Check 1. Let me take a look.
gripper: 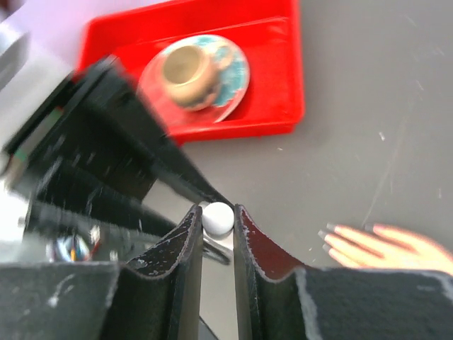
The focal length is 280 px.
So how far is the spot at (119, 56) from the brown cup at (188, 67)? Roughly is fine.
Around 10 inches
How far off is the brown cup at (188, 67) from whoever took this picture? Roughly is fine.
Around 19 inches
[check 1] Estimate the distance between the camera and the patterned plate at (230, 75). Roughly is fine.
Around 20 inches
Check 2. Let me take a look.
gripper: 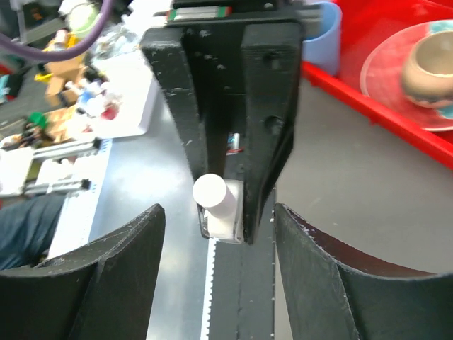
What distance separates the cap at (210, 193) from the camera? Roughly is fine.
Around 5 inches
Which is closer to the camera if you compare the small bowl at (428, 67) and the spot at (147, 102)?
The small bowl at (428, 67)
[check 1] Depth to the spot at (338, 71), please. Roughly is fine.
Around 19 inches
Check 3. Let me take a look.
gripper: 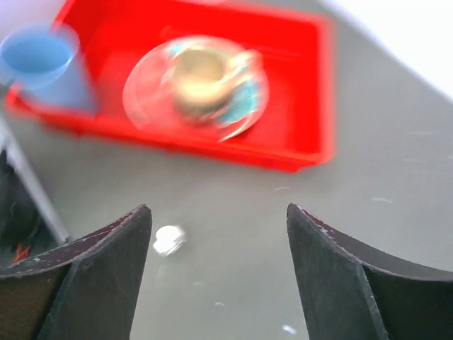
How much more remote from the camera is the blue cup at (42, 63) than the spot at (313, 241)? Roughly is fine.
Around 10 inches
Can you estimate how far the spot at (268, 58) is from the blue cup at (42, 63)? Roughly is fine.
Around 15 inches
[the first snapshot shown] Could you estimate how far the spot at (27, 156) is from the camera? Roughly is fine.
Around 5 inches
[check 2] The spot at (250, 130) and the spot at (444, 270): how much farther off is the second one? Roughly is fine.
Around 10 inches
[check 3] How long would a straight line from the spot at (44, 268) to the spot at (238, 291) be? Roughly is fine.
Around 13 inches
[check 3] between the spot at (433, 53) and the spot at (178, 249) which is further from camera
The spot at (433, 53)
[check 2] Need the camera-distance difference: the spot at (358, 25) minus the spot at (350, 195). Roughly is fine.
Around 4 inches
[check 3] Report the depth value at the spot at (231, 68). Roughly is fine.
Around 15 inches
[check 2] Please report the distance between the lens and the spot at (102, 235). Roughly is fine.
Around 26 inches
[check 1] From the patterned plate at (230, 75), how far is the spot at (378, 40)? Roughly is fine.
Around 11 inches
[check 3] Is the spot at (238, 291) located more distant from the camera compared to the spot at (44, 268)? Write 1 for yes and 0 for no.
1
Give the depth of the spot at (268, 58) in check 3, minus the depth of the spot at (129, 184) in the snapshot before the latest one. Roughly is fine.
-6 inches
